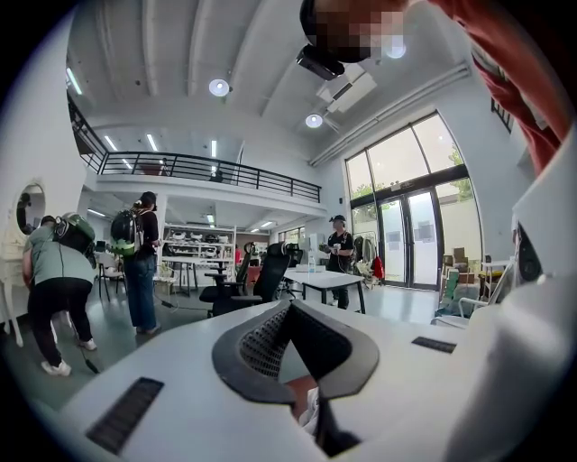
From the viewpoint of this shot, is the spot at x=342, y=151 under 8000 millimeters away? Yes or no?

Yes

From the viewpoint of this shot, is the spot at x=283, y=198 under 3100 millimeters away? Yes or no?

No

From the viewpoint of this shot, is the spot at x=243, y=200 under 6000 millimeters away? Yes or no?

Yes

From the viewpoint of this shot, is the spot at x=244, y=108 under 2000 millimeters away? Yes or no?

No

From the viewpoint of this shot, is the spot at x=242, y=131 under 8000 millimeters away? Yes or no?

Yes

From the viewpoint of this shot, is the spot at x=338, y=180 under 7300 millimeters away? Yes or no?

Yes

